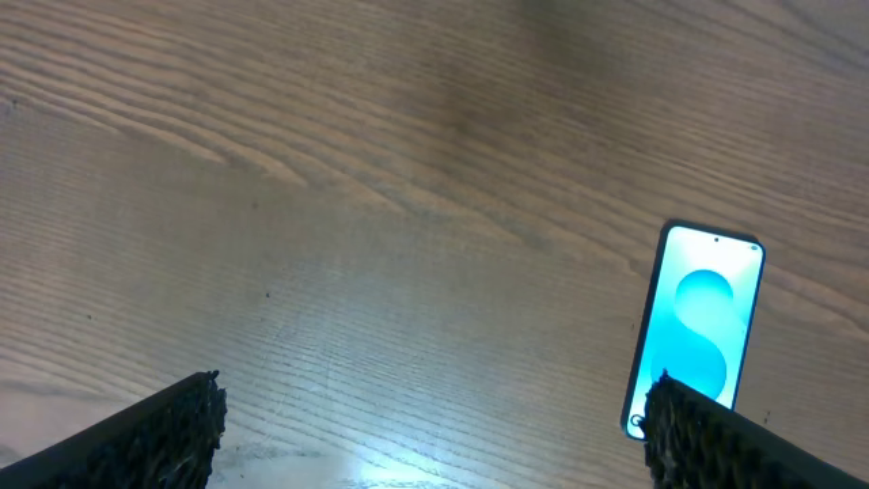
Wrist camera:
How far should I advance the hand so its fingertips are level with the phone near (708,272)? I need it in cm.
20.4 cm

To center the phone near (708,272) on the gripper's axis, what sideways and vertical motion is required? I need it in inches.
7.7 in to the right, then 3.3 in down

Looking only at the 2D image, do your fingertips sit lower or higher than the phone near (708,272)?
lower

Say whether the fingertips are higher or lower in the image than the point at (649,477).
higher

